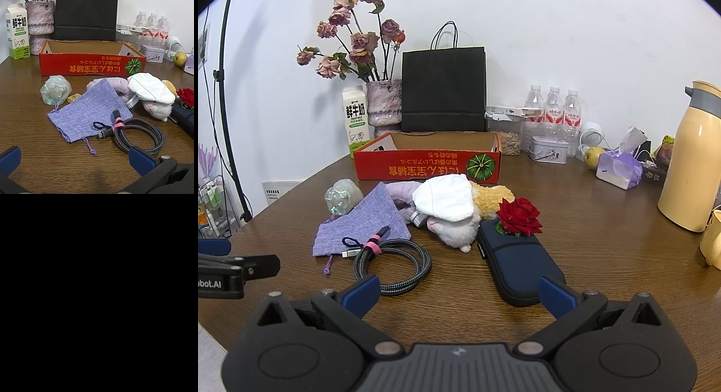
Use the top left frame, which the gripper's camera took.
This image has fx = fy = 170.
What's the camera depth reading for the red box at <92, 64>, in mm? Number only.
490
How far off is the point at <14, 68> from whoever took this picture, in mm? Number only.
535
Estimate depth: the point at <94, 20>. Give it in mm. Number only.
645
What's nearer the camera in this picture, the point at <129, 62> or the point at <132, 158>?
point at <132, 158>
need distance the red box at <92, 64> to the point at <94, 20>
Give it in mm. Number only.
269
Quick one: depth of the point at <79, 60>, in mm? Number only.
476
